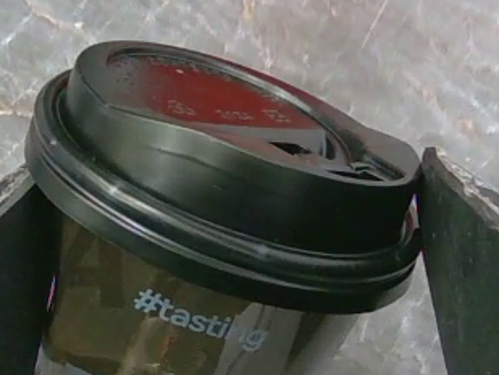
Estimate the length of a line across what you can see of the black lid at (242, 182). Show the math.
True size ≈ 7.7 cm
Opposite edges: (37, 104), (417, 249)
Size in the image = √((417 − 37)² + (249 − 104)²) = 407 px
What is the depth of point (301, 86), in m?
0.345
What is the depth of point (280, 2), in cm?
37.7
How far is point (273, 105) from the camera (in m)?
0.156
